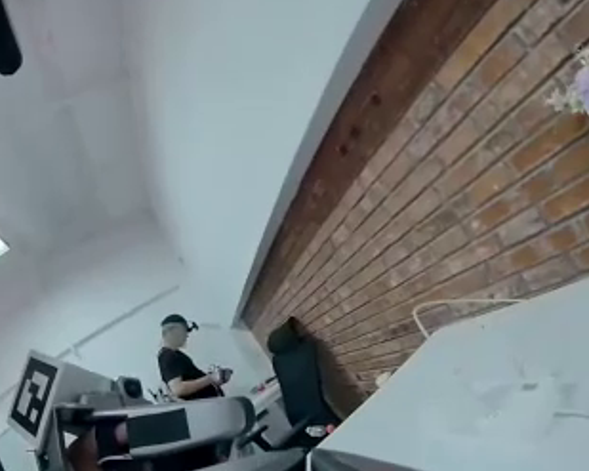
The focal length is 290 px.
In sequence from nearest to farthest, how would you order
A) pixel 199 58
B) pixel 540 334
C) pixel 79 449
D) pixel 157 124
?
pixel 79 449 < pixel 540 334 < pixel 199 58 < pixel 157 124

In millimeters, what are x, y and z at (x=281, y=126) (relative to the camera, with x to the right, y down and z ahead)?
(-41, -332, 886)

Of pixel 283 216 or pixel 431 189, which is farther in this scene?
pixel 283 216

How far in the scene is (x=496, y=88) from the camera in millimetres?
507

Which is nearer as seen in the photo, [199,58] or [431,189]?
[431,189]

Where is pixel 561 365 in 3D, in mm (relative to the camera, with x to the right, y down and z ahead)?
(385, 161, 288)

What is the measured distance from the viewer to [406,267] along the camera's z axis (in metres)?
0.875

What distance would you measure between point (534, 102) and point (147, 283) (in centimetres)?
323.3

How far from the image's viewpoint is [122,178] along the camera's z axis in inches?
106.32

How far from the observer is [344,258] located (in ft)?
3.684

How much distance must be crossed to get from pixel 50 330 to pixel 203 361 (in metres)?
1.665

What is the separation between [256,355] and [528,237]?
106.04 inches

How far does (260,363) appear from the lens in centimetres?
271.3

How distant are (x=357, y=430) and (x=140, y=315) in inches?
109.99

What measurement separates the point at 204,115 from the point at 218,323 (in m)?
2.150

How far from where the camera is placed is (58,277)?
2617 millimetres

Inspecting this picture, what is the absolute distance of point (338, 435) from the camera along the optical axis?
21.87 inches

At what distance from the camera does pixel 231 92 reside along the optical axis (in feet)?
3.360

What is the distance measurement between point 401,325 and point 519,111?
2.530 ft

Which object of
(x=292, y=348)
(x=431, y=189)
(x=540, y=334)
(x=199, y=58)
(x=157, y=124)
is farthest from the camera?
(x=157, y=124)

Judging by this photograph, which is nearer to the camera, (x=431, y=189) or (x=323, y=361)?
(x=431, y=189)

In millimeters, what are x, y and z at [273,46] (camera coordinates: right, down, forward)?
(-59, -525, 768)

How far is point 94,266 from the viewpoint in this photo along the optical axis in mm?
2793
